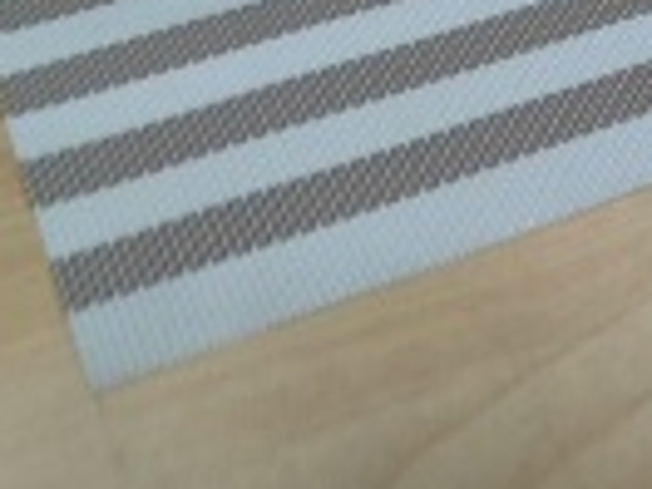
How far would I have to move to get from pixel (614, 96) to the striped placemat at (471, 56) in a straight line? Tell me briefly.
Somewhere around 2.8 cm.
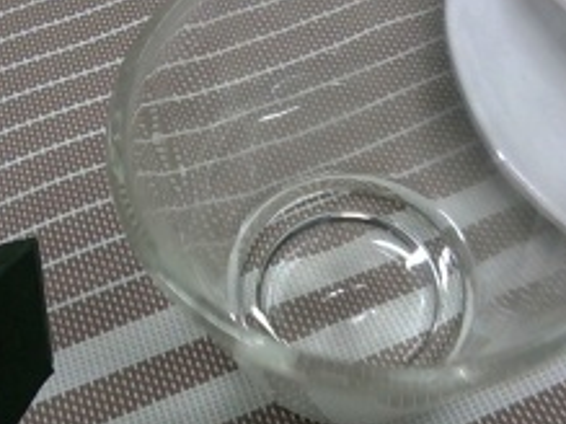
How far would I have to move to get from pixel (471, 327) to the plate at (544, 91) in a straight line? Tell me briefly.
Somewhere around 7.3 cm.
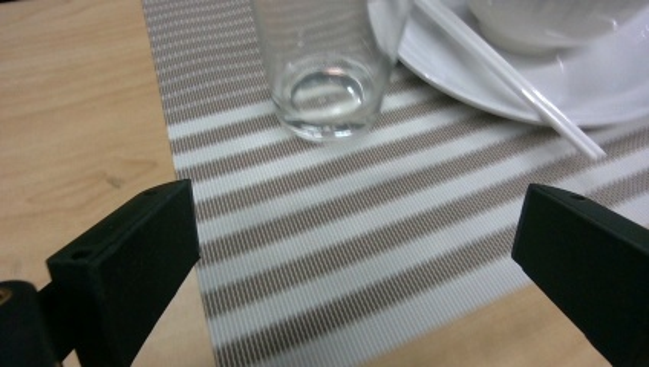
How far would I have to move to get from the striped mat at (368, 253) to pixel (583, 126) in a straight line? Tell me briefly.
Somewhere around 13.7 cm.
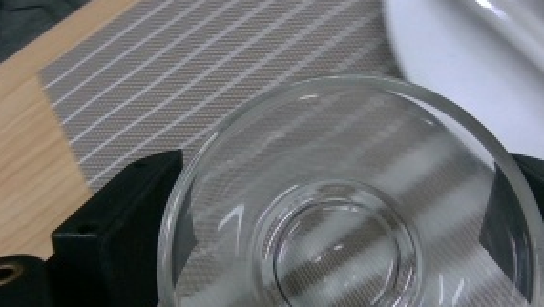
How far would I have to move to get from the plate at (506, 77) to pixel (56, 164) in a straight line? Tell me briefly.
Somewhere around 21.4 cm.
